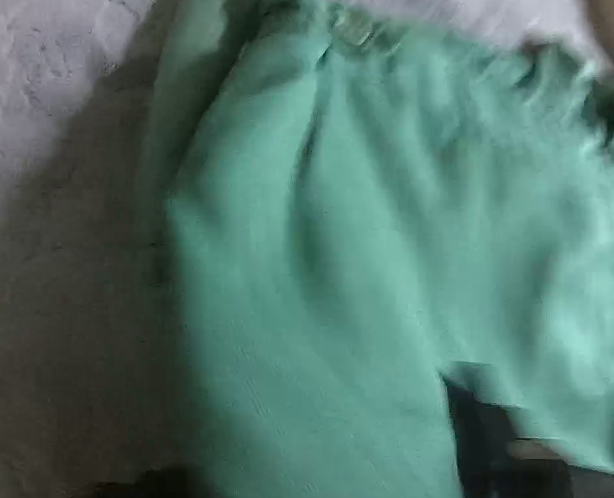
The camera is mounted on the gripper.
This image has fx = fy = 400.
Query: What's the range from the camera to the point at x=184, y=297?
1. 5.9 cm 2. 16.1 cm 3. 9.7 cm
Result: 3
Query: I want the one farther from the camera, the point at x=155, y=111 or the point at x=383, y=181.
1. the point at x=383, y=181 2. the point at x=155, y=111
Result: 1
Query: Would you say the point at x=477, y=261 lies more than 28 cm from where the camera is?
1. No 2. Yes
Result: 1
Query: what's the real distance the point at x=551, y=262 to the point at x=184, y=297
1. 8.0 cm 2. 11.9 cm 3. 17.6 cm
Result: 3
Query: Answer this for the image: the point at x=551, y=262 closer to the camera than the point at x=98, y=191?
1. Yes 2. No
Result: 2
